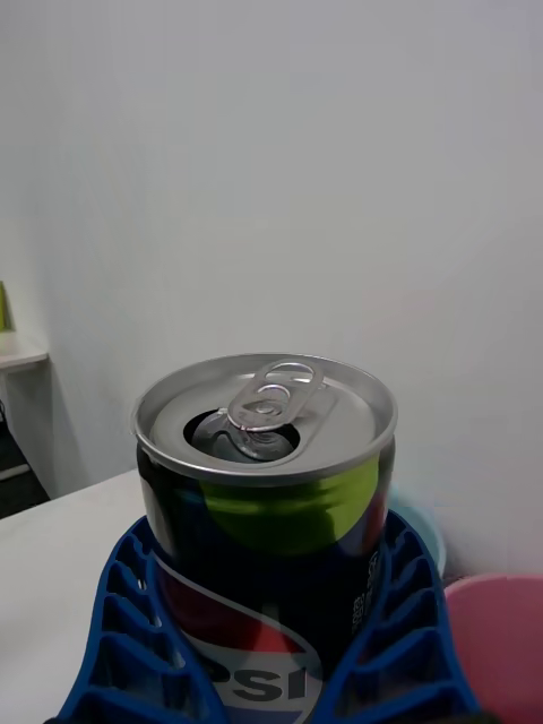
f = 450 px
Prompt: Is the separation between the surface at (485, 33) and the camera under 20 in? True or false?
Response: True.

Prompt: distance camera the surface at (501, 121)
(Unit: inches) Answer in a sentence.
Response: The surface at (501, 121) sits 11.0 in from the camera.

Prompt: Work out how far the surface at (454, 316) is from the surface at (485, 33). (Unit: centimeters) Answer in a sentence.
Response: Taking depth into account, the surface at (454, 316) and the surface at (485, 33) are 18.1 cm apart.

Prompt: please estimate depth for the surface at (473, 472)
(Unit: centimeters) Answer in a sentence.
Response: The z-distance from the camera to the surface at (473, 472) is 34.9 cm.

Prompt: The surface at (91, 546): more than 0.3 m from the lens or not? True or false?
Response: True.

